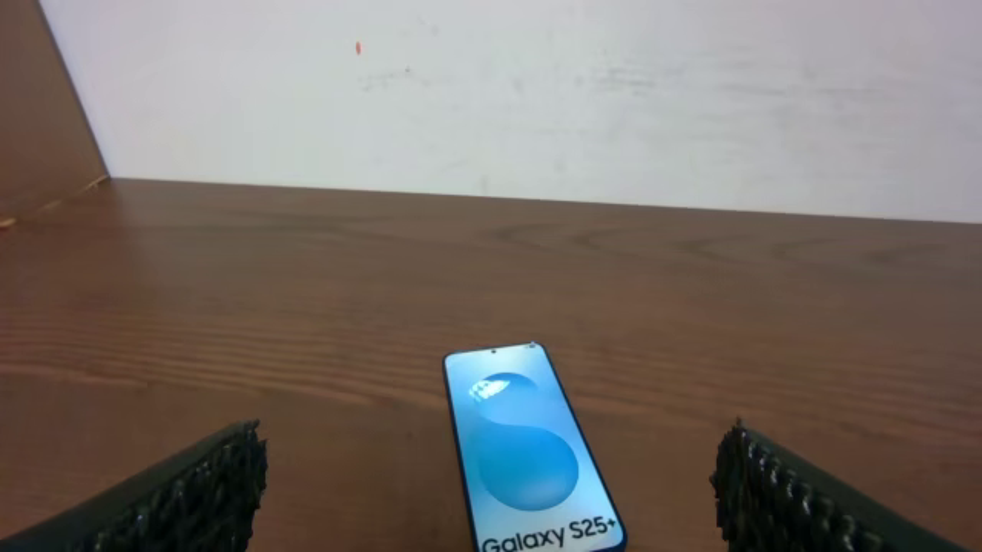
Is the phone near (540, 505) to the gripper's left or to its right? right
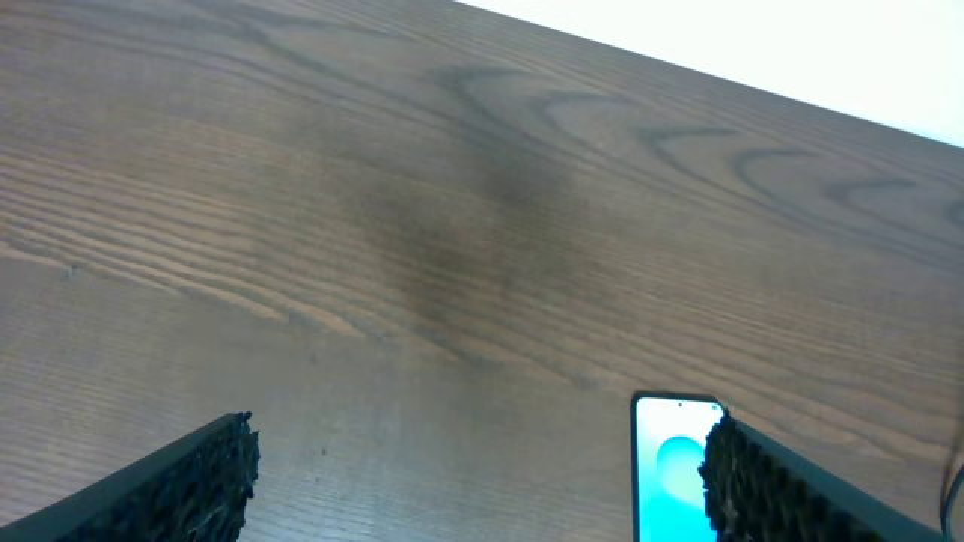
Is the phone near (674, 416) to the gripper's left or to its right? right
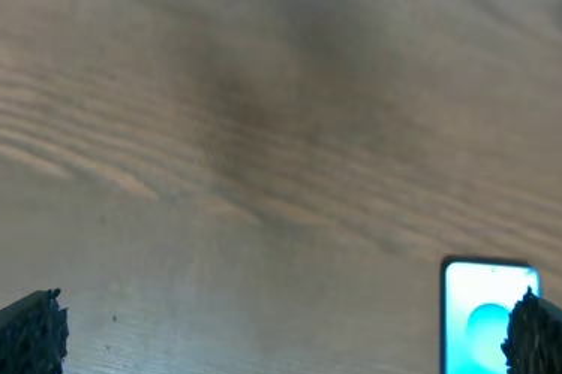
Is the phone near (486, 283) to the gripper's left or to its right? right
